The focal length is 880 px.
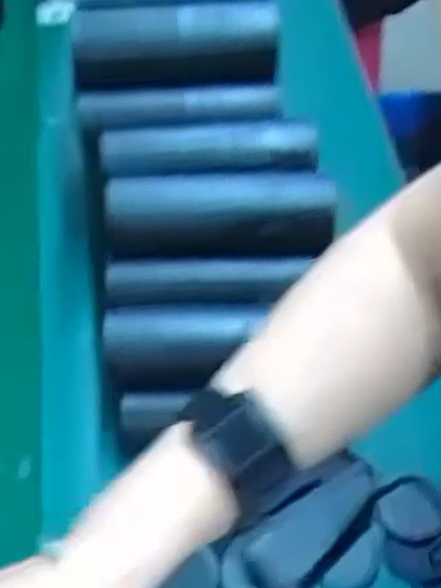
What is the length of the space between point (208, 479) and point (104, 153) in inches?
14.10

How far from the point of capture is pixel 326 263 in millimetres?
417

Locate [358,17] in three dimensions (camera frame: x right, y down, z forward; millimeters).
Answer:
(246, -494, 1599)

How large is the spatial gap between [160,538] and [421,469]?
389 millimetres

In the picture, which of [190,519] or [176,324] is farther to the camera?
[176,324]

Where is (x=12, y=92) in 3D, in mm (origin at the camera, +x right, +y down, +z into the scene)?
(-260, -251, 1116)

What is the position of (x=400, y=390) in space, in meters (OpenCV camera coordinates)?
(0.085, 0.046, 0.418)

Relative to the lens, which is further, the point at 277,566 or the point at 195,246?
the point at 195,246

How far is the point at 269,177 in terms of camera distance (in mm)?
648

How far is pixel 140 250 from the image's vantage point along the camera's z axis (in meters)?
0.647

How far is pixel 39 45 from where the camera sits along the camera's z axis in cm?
106.5

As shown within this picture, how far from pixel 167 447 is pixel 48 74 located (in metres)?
0.813

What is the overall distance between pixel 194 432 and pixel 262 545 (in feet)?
0.181

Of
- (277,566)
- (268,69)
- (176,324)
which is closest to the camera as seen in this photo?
(277,566)

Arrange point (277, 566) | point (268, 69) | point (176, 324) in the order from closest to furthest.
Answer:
point (277, 566) < point (176, 324) < point (268, 69)

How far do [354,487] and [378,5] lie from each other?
136.6cm

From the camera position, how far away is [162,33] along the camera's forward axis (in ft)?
2.293

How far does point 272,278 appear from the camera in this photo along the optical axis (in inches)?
25.77

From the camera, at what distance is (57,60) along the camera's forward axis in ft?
3.562

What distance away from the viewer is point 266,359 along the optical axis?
16.10 inches

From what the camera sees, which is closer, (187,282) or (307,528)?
(307,528)

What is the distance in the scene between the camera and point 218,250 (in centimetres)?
65.1
